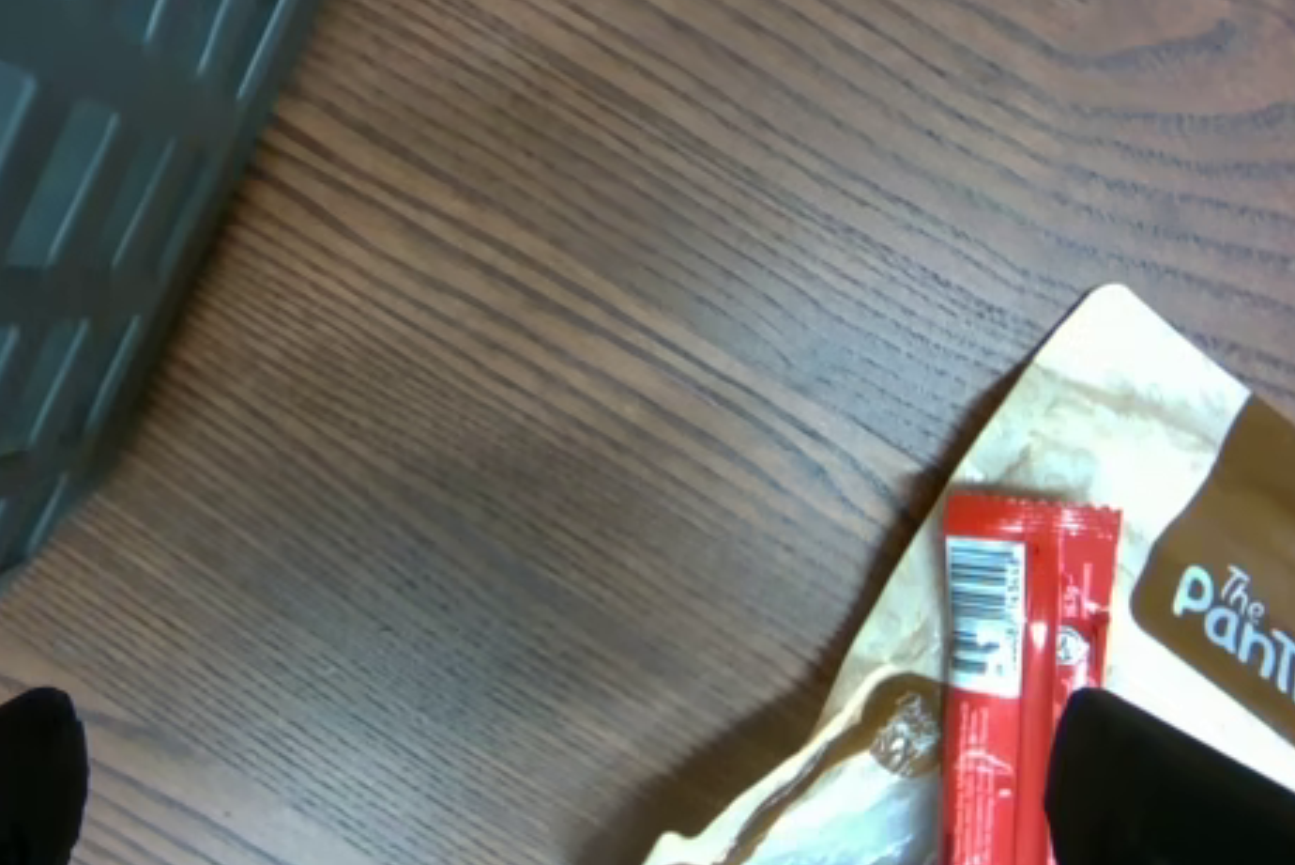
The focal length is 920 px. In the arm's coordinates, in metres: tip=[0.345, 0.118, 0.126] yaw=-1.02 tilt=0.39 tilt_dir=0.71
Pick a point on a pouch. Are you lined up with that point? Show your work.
Pouch: pixel (1254, 545)
Spot straight below the gripper: (584, 519)
Gap right in the image ≈ 0.149 m
Gap up in the image ≈ 0.000 m
Image right, in the arm's axes = (cos(yaw), sin(yaw)) = (cos(-1.02), sin(-1.02)) = (0.523, -0.852)
Image up, in the arm's axes = (-sin(yaw), cos(yaw)) = (0.852, 0.523)
Move = gap right · image right + gap up · image up = 0.149 · (0.523, -0.852) + 0.000 · (0.852, 0.523) = (0.078, -0.127) m
Goal = tip + move = (0.345, 0.118) + (0.078, -0.127) = (0.423, -0.009) m
Distance to move = √(0.078² + (-0.127)²) = 0.149 m
Lined up (within 0.02 m)? 0.149 ≥ 0.02, so no
